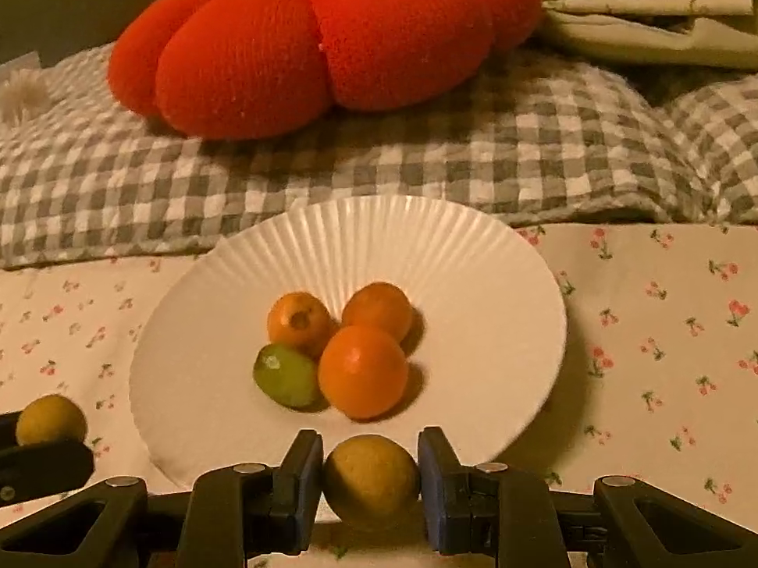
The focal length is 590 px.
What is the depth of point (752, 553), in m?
0.060
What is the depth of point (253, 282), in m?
0.335
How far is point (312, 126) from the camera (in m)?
0.412
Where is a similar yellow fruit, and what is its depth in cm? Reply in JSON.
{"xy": [50, 417], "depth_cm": 17.5}
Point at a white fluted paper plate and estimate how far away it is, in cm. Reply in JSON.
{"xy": [488, 300], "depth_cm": 28.9}
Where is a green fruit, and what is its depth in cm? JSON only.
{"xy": [284, 374], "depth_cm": 27.6}
